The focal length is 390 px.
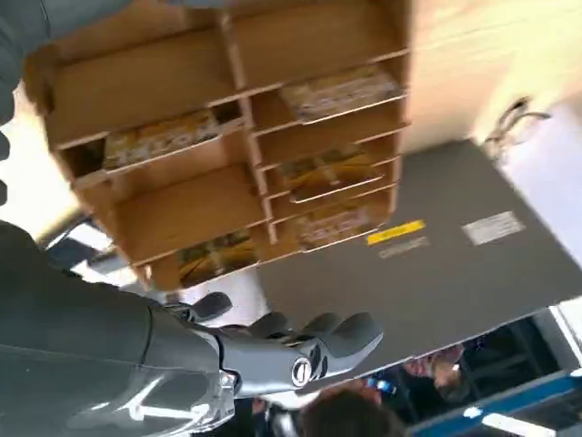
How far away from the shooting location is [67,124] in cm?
19.7

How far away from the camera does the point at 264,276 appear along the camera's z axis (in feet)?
1.554

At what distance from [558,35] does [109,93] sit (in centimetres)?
44.6

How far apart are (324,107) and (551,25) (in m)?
0.340

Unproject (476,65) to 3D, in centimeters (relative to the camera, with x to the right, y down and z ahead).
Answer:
(19.4, -16.0, 41.8)

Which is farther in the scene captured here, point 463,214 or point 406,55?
point 463,214

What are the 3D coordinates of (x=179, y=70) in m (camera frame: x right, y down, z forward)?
(-0.061, -0.081, 0.212)

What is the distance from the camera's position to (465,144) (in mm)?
569

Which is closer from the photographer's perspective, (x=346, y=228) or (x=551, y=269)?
(x=346, y=228)

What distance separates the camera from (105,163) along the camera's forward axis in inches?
6.93

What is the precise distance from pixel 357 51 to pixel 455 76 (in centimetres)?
25.2

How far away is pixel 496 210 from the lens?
1.663ft

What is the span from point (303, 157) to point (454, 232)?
314 millimetres

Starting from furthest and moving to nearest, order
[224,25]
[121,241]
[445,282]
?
[445,282], [121,241], [224,25]

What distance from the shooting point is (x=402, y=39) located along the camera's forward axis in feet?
0.726

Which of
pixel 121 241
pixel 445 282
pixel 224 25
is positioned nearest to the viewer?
pixel 224 25

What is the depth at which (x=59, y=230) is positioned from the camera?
41.8cm

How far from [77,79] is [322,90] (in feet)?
0.435

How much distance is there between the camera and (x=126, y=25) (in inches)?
8.17

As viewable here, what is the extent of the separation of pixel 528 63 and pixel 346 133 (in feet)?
1.046

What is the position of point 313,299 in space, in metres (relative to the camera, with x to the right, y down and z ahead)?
(0.025, 0.093, 0.457)

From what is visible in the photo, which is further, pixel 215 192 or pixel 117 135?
pixel 215 192

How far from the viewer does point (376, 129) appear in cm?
26.1
